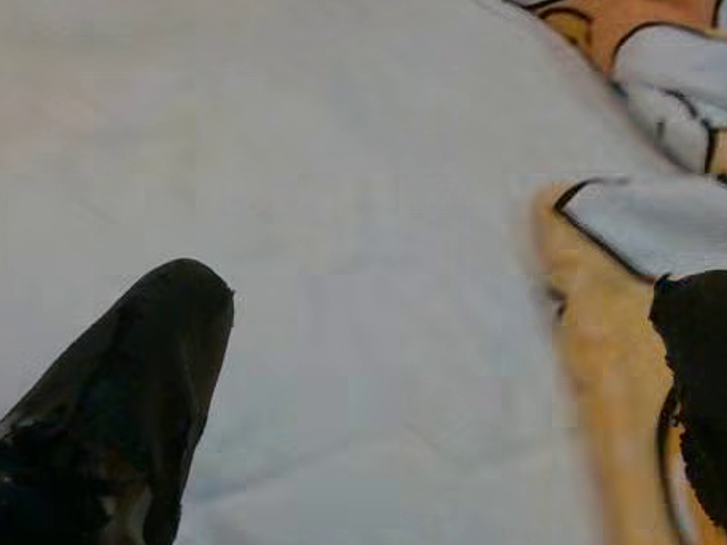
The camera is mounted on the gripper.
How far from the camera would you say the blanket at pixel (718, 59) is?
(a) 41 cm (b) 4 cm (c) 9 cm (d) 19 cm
(a) 41 cm
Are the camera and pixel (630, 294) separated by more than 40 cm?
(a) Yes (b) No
(b) No
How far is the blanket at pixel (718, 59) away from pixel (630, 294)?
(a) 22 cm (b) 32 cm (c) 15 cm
(a) 22 cm
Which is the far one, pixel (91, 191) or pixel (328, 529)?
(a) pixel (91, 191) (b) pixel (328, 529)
(a) pixel (91, 191)
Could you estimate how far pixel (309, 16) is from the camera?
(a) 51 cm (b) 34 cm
(a) 51 cm
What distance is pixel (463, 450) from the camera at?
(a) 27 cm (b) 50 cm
(a) 27 cm
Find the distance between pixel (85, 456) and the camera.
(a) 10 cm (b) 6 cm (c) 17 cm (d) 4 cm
(b) 6 cm
